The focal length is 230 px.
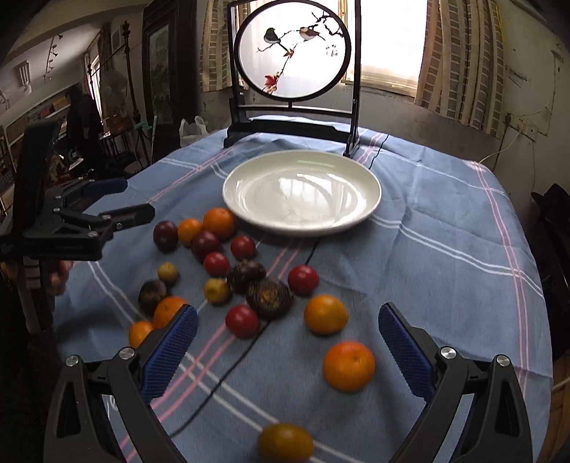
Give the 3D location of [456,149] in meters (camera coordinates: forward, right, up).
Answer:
(0.853, 0.863, 0.431)

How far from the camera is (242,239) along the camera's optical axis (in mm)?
270

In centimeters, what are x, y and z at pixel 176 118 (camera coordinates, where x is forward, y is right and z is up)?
(142.3, -81.8, 86.1)

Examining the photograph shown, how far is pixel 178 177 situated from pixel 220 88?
3.106 ft

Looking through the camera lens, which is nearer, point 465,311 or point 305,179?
point 465,311

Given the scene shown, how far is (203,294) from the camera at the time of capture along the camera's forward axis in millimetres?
235

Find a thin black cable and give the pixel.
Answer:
(238, 361)

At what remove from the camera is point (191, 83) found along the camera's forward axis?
1306 millimetres

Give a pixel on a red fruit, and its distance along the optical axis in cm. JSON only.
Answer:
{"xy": [242, 321], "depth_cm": 18.9}

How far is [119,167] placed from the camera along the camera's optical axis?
90.28 inches

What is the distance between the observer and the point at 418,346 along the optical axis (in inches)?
2.73

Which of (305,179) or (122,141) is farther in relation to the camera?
(122,141)

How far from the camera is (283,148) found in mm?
559

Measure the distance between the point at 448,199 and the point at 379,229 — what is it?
217 mm

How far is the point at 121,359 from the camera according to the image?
2.24 inches

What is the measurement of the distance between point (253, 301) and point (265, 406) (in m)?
0.101

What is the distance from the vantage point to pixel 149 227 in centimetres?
32.7

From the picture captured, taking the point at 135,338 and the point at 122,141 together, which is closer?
the point at 135,338

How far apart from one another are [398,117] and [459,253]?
977 millimetres
